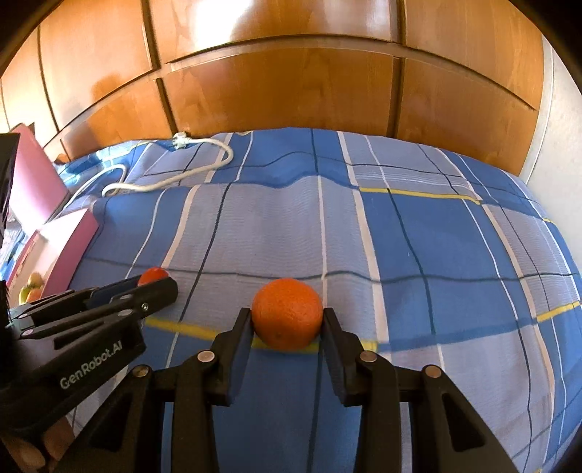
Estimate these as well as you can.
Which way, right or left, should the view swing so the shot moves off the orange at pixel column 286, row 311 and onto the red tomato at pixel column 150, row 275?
left
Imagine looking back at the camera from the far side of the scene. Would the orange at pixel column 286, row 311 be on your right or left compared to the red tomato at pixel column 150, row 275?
left
